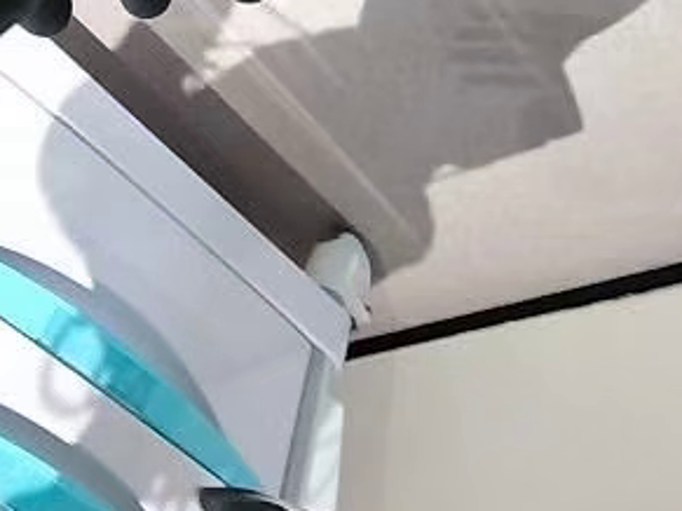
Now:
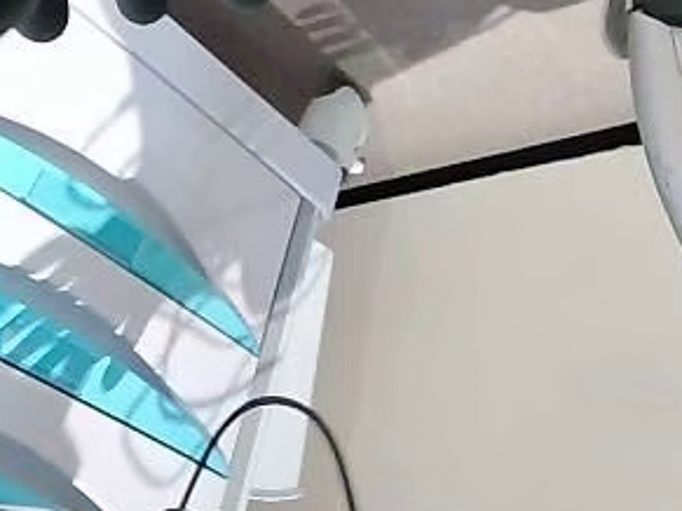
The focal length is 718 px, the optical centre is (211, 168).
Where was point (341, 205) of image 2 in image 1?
[351, 355]
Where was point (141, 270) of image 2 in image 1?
[155, 421]
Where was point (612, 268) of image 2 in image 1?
[637, 420]
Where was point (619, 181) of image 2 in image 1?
[630, 328]
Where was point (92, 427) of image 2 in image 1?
out of view
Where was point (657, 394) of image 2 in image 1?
out of view
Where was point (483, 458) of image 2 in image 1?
out of view
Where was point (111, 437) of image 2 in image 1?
out of view
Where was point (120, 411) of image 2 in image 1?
out of view
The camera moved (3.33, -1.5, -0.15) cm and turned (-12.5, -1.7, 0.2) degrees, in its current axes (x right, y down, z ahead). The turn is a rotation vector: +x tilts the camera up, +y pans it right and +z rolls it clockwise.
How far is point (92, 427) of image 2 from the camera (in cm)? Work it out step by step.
Match in image 1: out of view, so can't triangulate
Estimated depth ≈ 58.3 cm
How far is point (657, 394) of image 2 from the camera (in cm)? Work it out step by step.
Match in image 1: out of view, so can't triangulate
Estimated depth ≈ 68.3 cm
